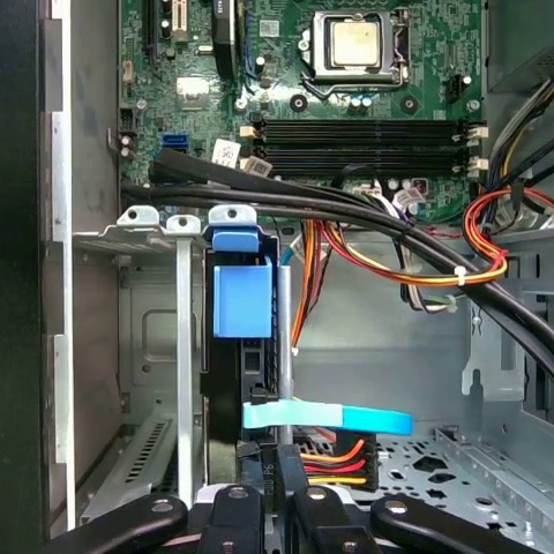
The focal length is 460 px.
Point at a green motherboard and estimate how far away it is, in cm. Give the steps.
Location: (444, 34)
Edges: (120, 91), (481, 91)
Size in pixels = 481 − 120 = 361 px
Actual size ≈ 24.6 cm
Distance from the camera = focal length × actual size ÷ size in pixels = 460 × 24.6 ÷ 361 = 31.3 cm
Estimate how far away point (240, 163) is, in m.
0.27
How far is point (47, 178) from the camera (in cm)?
15.3
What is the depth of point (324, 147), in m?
0.30
